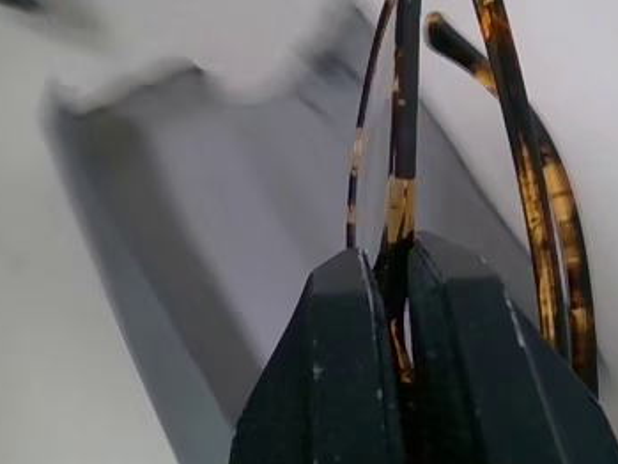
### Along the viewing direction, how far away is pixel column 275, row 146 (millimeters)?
257 millimetres

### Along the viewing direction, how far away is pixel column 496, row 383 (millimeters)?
63 millimetres

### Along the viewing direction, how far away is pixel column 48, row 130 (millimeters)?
247 millimetres

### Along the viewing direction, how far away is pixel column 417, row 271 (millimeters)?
81 millimetres

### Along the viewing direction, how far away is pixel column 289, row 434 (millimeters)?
64 millimetres

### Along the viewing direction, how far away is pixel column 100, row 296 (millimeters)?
218 millimetres

